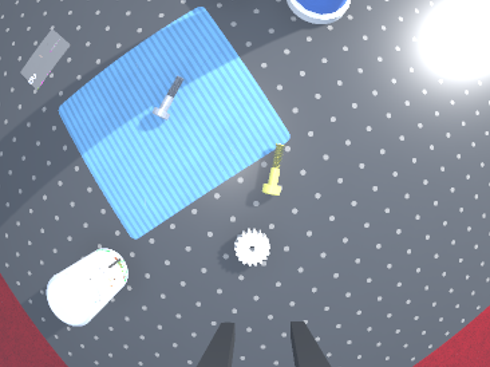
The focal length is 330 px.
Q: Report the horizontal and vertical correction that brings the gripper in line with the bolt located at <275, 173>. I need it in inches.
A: Needs 0.7 in right and 1.6 in up to point at the bolt located at <275, 173>.
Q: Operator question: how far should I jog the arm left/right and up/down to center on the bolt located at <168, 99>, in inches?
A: The move is 4.6 in left and 5.4 in up.
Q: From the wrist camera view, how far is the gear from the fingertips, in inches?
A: Something like 11.6 in.
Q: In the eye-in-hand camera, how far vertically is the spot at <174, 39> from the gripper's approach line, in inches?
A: 8.9 in up relative to the gripper axis.
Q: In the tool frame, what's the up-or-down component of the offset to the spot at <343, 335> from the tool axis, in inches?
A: Just 7.9 in down.
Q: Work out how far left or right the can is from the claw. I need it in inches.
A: Around 7.5 in left.
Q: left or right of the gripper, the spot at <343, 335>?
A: From what I can see, right.
